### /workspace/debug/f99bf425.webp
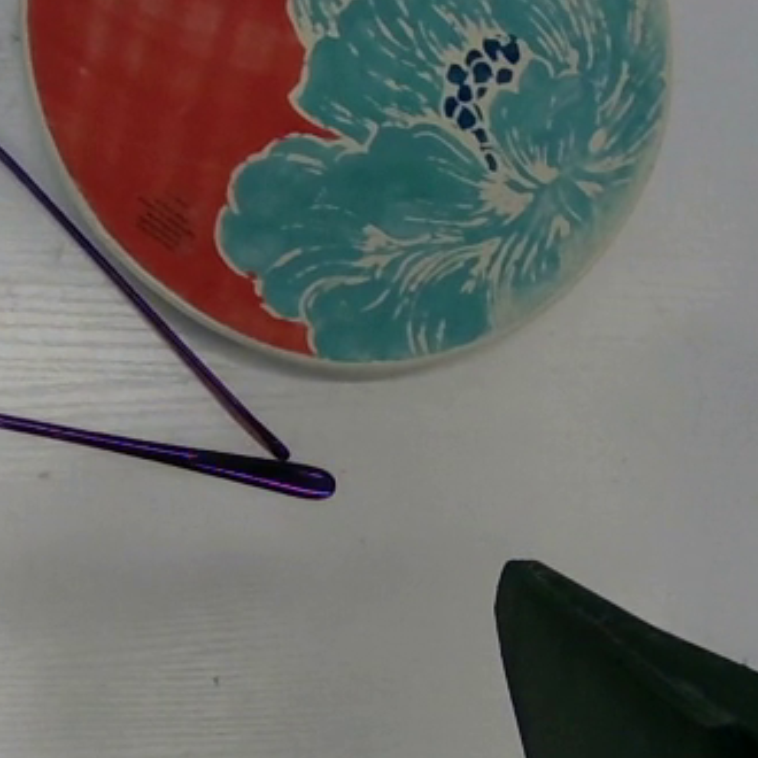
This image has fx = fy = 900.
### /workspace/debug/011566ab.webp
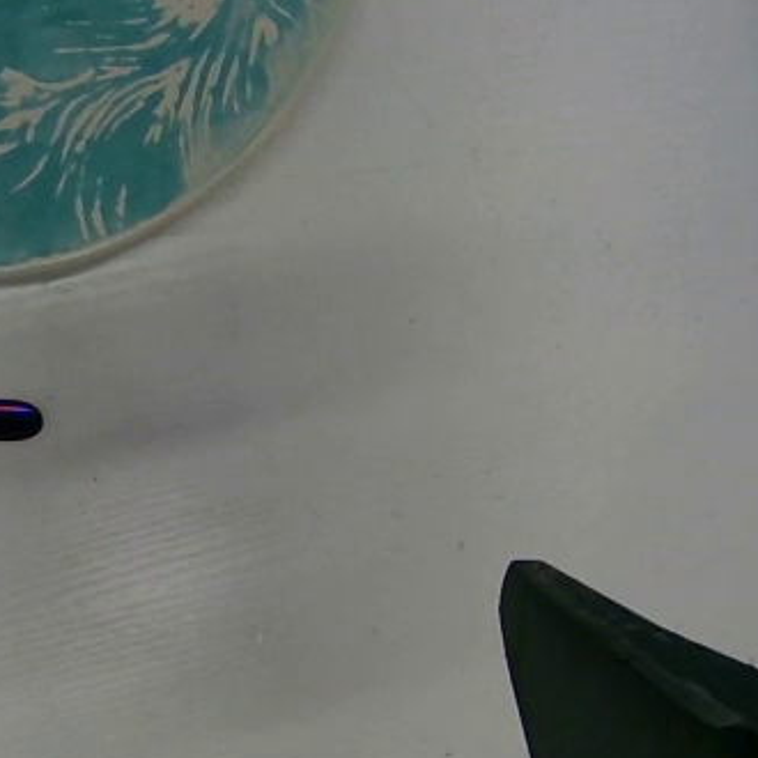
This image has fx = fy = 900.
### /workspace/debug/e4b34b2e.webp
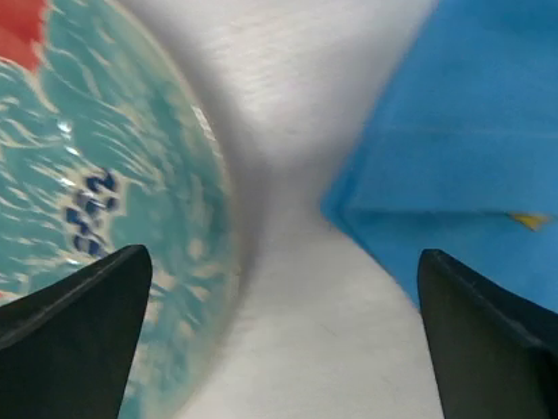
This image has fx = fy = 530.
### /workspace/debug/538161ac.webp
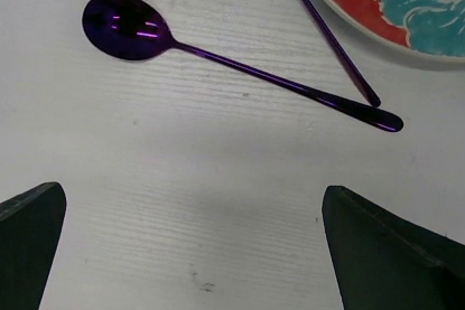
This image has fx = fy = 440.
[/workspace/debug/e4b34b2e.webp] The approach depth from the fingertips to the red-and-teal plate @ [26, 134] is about 0.06 meters.
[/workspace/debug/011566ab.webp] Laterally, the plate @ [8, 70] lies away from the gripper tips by 0.06 meters left.
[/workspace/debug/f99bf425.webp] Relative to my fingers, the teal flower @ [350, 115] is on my right.
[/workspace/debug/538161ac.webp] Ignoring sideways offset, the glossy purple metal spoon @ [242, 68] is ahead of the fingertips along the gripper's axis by 0.13 meters.
